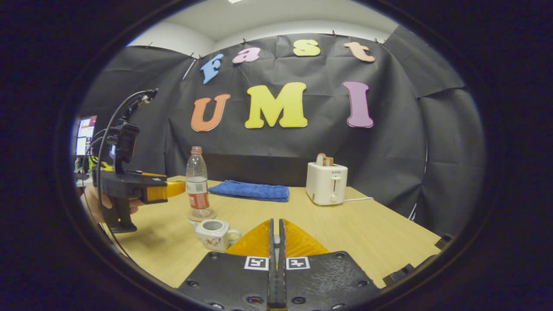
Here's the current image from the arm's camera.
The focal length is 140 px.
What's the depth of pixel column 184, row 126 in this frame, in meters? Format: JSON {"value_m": 0.85}
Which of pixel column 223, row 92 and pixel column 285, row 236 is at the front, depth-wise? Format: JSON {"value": "pixel column 285, row 236"}
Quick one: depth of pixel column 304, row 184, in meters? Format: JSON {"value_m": 0.73}
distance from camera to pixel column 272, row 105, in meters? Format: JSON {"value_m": 0.74}
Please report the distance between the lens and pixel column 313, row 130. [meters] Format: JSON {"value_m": 0.68}
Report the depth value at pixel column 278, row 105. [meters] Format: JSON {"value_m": 0.73}
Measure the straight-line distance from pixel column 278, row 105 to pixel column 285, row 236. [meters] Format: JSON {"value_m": 0.75}
